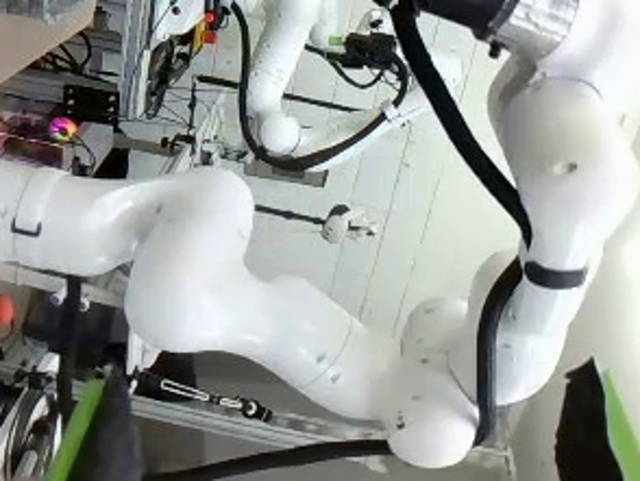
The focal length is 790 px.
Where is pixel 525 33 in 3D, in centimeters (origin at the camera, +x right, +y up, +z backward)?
(15.0, 14.8, -54.4)

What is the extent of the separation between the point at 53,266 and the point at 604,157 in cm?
58.0

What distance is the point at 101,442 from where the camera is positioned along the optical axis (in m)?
0.123

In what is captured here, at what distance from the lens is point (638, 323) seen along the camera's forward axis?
10.536ft

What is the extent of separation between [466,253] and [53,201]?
3.344 m

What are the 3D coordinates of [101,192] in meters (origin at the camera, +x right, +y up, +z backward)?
(-0.237, 0.050, -0.835)

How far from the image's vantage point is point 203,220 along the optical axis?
81.7 centimetres

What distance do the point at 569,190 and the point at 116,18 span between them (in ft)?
4.984

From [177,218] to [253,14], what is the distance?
1242mm

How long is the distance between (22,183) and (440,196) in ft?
10.300

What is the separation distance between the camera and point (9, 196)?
2.678 ft

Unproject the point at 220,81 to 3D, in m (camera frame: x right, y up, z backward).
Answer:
(-0.316, 0.506, -2.472)

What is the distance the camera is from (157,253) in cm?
78.2

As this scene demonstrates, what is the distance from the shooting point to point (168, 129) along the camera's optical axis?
2.291m

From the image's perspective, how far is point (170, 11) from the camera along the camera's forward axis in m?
1.915

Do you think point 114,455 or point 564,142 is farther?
point 564,142

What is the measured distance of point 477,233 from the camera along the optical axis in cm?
392.7

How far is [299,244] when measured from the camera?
403.3 cm

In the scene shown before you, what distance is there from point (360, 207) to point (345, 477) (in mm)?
1321
